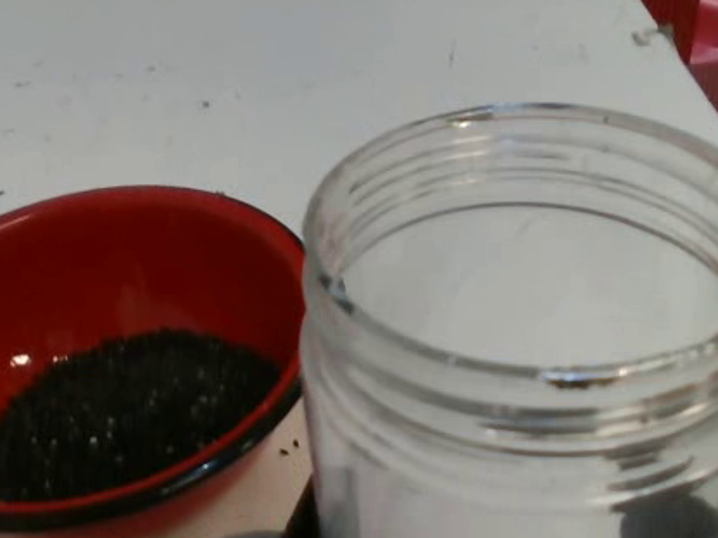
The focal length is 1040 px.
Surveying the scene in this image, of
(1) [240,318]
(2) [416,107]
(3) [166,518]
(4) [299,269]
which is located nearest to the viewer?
(3) [166,518]

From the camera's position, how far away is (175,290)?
38.6 cm

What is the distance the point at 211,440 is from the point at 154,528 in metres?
0.05

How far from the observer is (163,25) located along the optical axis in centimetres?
61.4

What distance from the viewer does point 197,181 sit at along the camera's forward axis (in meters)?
0.49

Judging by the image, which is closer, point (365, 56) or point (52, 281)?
point (52, 281)

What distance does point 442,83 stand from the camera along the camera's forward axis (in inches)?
21.12

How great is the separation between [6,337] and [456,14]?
32.8cm

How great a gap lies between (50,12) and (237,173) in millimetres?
228

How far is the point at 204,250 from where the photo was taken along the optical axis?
0.38 meters

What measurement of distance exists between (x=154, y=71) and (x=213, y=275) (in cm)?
23.2

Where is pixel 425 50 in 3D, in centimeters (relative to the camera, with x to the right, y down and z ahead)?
(3.5, -11.5, 56.4)

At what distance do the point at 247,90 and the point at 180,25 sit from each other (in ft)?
0.30

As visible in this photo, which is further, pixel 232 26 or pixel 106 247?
pixel 232 26

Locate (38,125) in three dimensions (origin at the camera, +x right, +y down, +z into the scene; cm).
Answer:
(-16.6, -7.5, 53.9)

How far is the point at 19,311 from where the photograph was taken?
14.88 inches

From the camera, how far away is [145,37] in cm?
60.5

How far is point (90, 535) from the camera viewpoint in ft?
0.92

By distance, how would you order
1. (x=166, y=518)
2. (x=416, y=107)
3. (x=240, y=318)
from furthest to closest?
(x=416, y=107) > (x=240, y=318) > (x=166, y=518)

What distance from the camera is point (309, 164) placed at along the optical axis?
1.610 feet

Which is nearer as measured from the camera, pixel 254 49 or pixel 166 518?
pixel 166 518

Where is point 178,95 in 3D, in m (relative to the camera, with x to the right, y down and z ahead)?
(-0.095, -0.091, 0.550)

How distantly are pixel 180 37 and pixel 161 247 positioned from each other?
0.25m
